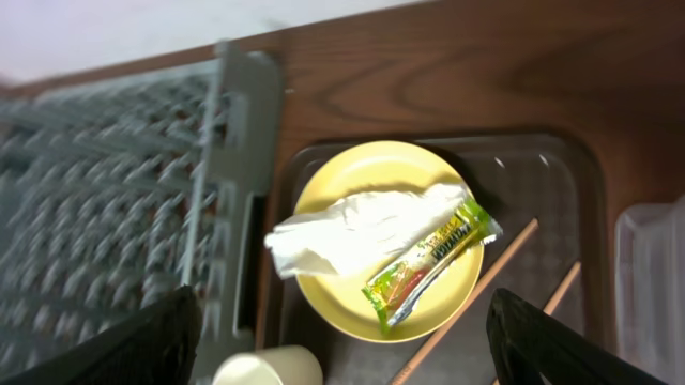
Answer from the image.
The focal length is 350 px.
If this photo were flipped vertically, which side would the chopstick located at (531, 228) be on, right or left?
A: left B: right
B
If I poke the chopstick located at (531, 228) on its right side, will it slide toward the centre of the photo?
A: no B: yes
B
